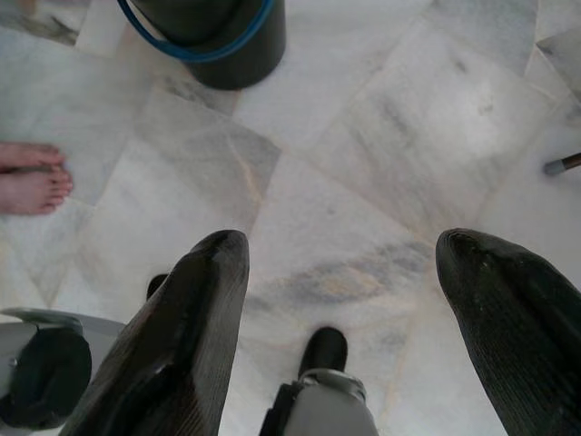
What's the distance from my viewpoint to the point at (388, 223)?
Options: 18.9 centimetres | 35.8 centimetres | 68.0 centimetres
68.0 centimetres
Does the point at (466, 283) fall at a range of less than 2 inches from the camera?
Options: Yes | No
No
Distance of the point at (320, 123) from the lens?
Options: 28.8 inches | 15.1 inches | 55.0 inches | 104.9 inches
28.8 inches
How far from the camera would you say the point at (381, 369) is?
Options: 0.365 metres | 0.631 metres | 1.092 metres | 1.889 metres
0.631 metres
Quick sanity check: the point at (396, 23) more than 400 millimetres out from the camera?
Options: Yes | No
Yes
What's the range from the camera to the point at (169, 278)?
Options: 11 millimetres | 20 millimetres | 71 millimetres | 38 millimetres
71 millimetres
